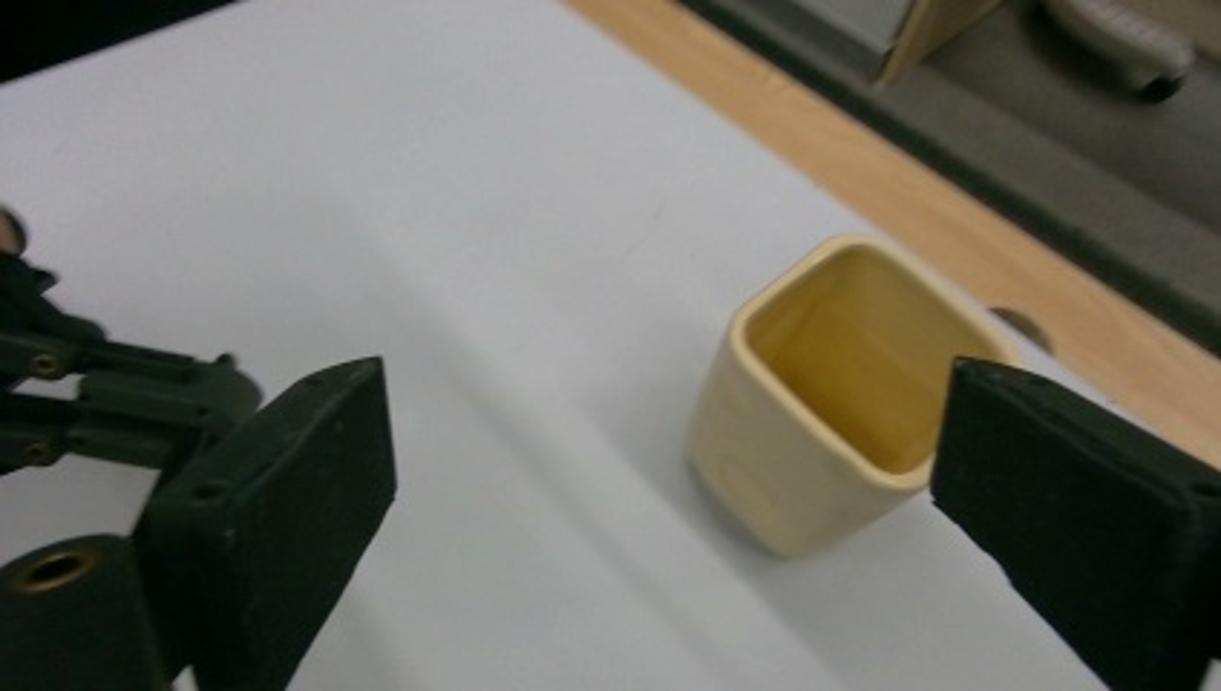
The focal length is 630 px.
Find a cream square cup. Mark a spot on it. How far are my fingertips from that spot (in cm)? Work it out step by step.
Where the fingertips would meet: pixel (658, 381), depth: about 11.2 cm
Cream square cup: pixel (853, 424), depth: about 29.1 cm
Ahead = object depth - fingertip depth = 29.1 - 11.2 = 17.9 cm
Right of the fingertips: about 10.5 cm
Down from the fingertips: about 3.1 cm
Straight-line distance = sqrt(ahead^2 + right^2 + down^2) = sqrt(17.9^2 + 10.5^2 + 3.1^2) = 21.0 cm
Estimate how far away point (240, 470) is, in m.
0.063
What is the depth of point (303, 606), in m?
0.069
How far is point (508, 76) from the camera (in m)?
0.438
